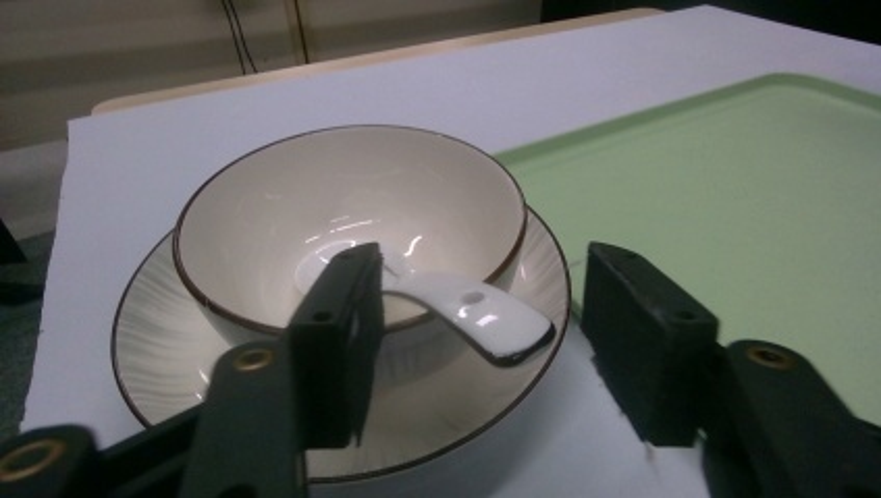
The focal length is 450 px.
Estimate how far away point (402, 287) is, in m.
0.116
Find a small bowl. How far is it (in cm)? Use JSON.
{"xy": [393, 185], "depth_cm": 20.4}
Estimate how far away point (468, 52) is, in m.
0.494
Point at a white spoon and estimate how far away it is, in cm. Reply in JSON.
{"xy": [505, 328], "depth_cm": 9.9}
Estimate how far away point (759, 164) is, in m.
0.314
